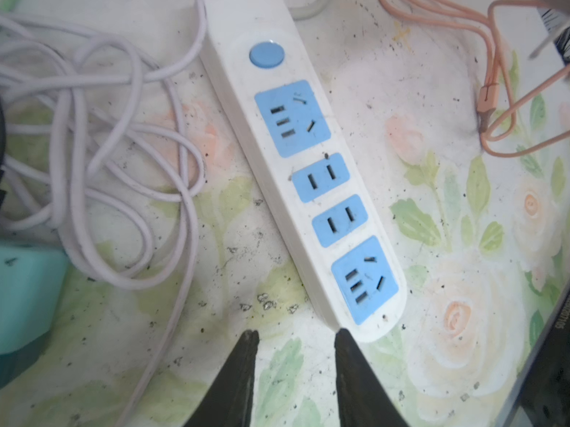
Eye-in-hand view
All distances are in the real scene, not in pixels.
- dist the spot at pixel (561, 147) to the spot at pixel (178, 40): 40.5 centimeters
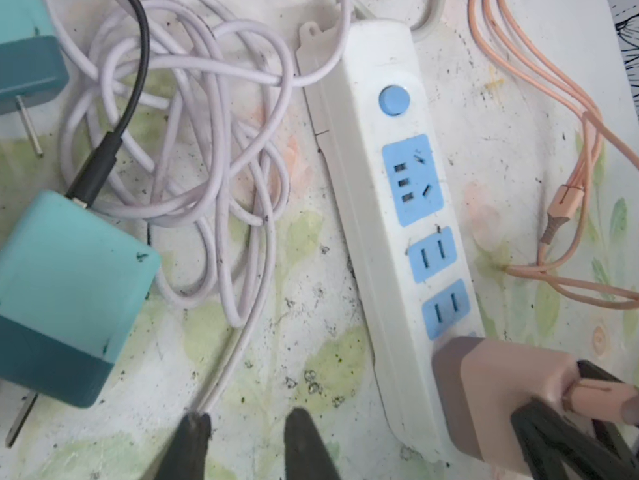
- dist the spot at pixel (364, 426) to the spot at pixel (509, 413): 6.4 centimeters
